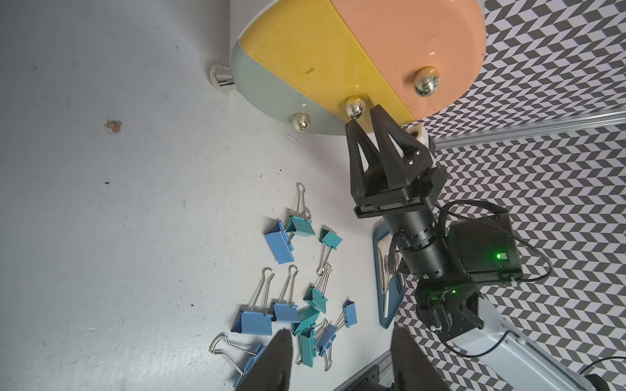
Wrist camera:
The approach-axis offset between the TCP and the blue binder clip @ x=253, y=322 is 12.8 cm.
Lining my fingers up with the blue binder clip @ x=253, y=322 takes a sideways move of 10.0 cm to the left.
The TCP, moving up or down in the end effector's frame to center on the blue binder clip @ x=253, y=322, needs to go 16.1 cm down.
